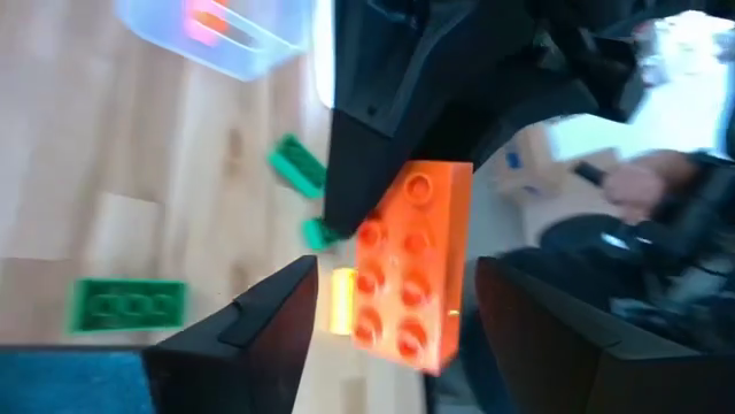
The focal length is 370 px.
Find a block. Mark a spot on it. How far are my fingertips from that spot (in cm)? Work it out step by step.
Where the fingertips would meet: at (404, 275), depth ≈ 11.0 cm
Block: at (118, 304), depth ≈ 23.4 cm
Forward = object depth - fingertip depth = 23.4 - 11.0 = 12.4 cm
Right of the fingertips ≈ -16.9 cm
Down from the fingertips ≈ 4.0 cm
Distance = √(forward² + right² + down²) = √(12.4² + (-16.9)² + 4.0²) = 21.3 cm
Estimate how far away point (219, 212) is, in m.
0.319
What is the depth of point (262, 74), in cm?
39.1
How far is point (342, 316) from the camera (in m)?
0.386
